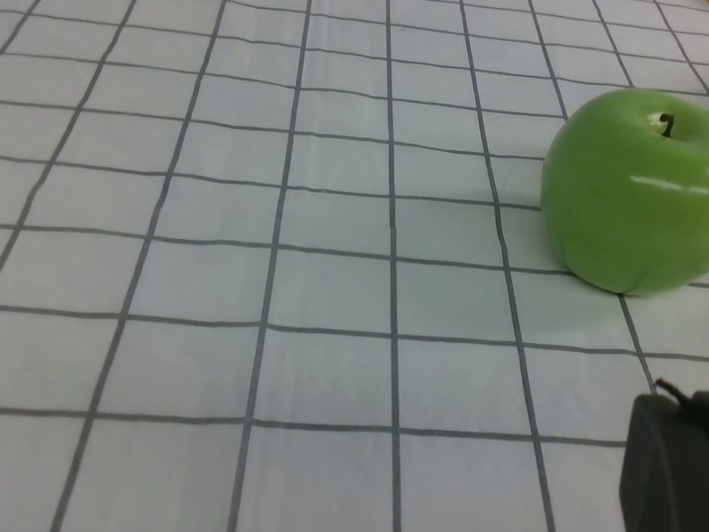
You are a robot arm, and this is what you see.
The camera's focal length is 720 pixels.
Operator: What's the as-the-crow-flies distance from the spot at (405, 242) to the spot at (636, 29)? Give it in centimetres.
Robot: 27.5cm.
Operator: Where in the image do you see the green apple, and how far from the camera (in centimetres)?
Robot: (648, 189), 25.2cm
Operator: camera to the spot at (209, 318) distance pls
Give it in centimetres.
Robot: 26.5cm.
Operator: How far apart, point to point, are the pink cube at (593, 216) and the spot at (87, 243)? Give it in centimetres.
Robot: Pink cube not found.
